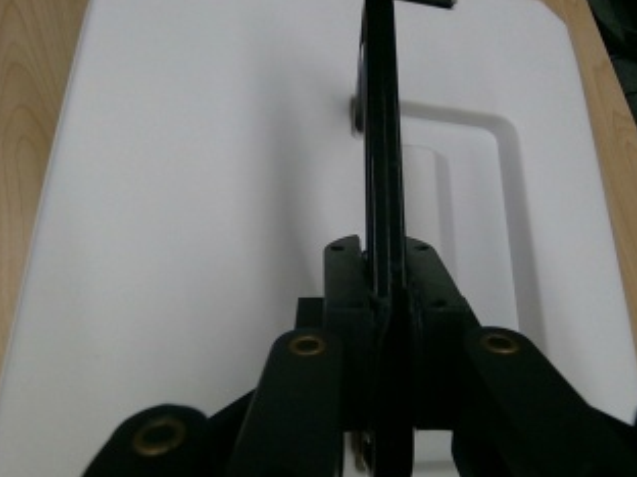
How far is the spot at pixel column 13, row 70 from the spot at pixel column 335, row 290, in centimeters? 30.4 cm.
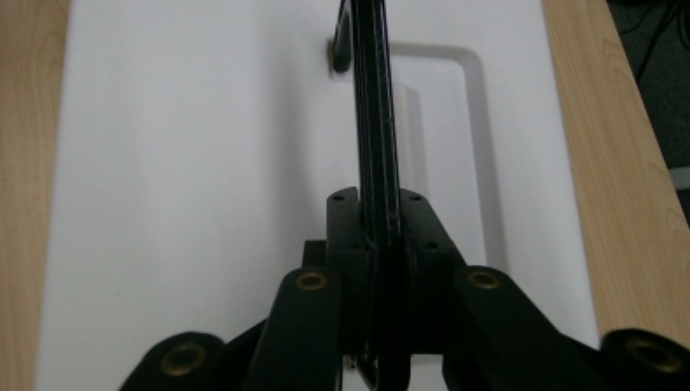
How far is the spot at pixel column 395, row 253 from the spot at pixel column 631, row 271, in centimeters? 32.4 cm.
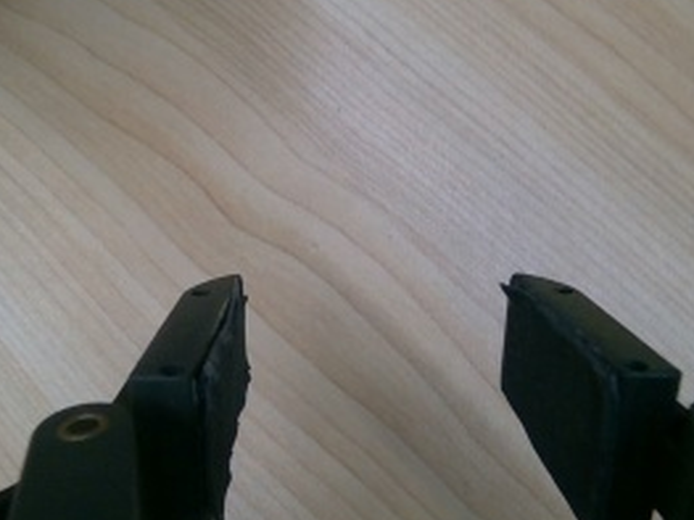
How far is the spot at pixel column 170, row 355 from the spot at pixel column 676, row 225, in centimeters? 15.0 cm.
